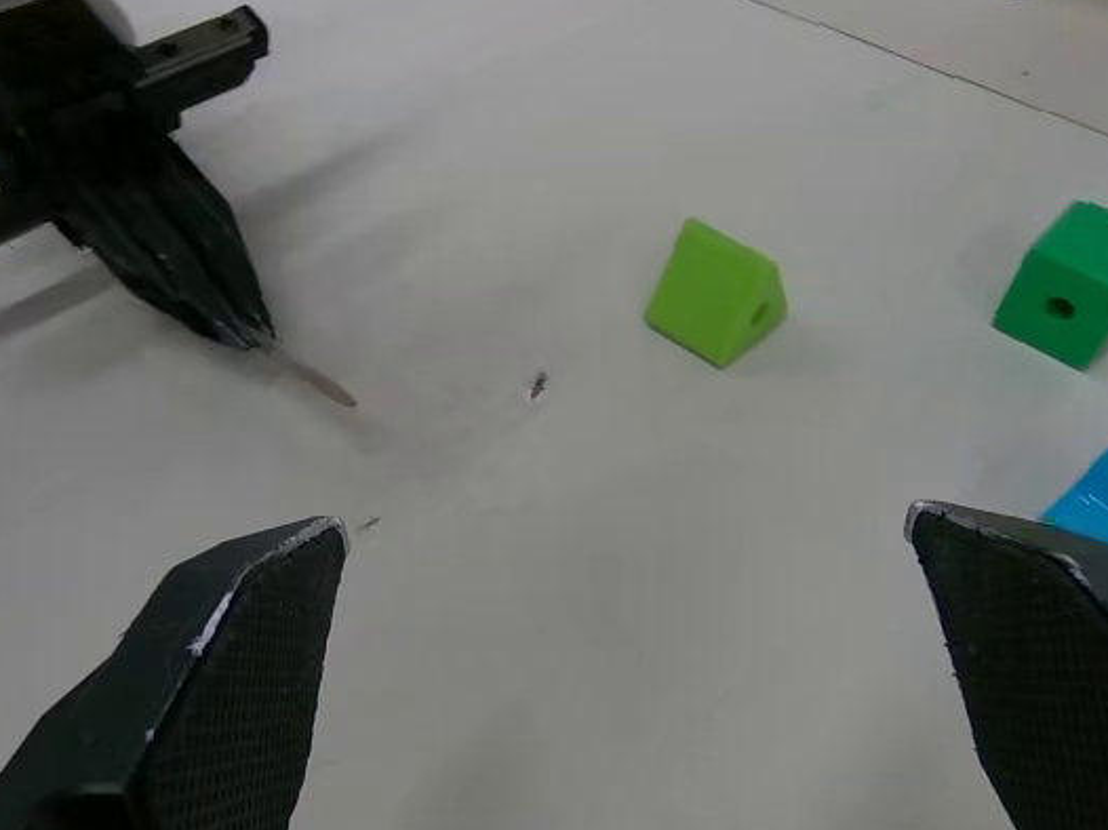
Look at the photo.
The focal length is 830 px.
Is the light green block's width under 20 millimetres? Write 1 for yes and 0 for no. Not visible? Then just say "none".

0

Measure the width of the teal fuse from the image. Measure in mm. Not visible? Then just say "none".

none

